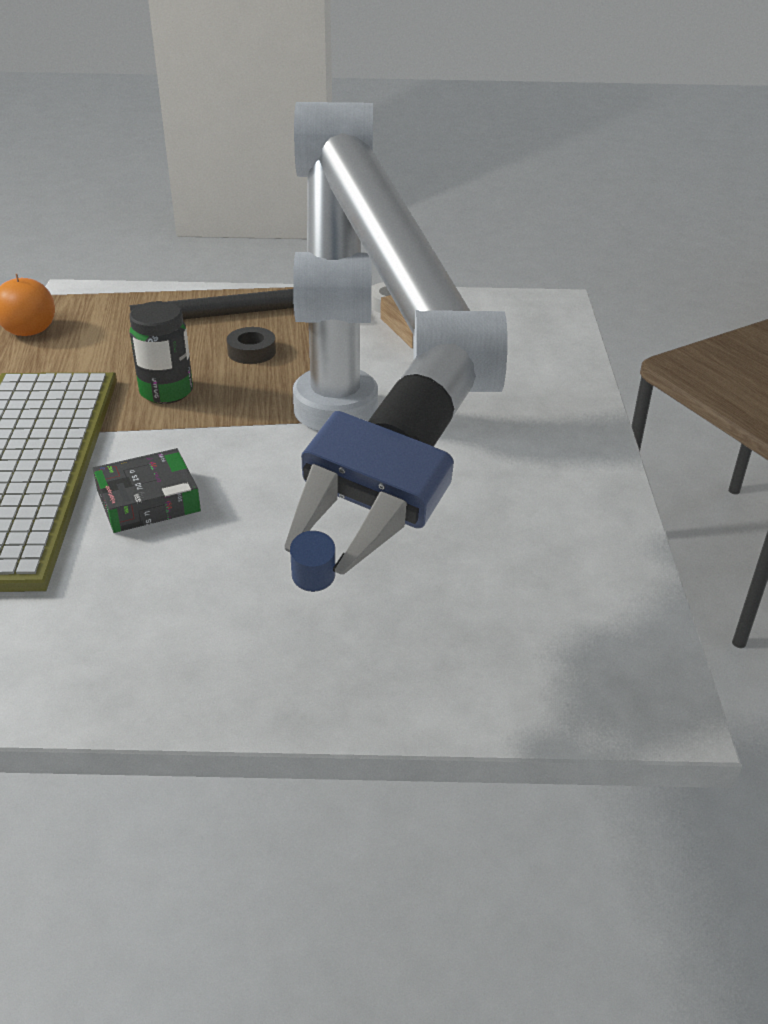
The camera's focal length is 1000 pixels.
Looking at the cylinder at (312, 561) and the jar at (160, 352), the one further back is the jar.
The difference in camera distance, the surface at (140, 939) minus the surface at (173, 488), is 58.4 cm.
The nearer to the camera, of the surface at (124, 340) and the box at (146, 490), is the box at (146, 490).
Of the surface at (105, 409) and the surface at (391, 499), the one in front from the camera's view is the surface at (391, 499).
From the lens, the surface at (38, 887) is about 160.2 cm away.
